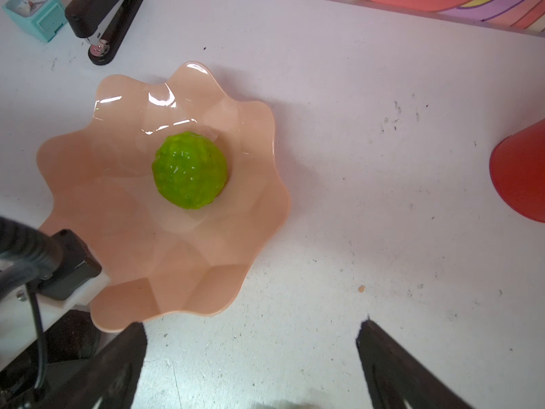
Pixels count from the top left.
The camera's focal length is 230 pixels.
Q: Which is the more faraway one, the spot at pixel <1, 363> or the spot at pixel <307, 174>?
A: Given the spot at pixel <1, 363> and the spot at pixel <307, 174>, the farther one from the lens is the spot at pixel <307, 174>.
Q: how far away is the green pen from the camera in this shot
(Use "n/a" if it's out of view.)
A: n/a
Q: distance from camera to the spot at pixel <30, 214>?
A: The depth of the spot at pixel <30, 214> is 26.1 cm.
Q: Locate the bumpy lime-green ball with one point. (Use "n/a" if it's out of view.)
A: <190, 170>
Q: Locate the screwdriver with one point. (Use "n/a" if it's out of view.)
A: n/a
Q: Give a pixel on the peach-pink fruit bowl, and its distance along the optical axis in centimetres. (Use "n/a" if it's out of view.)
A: <186, 261>, 23.8 cm
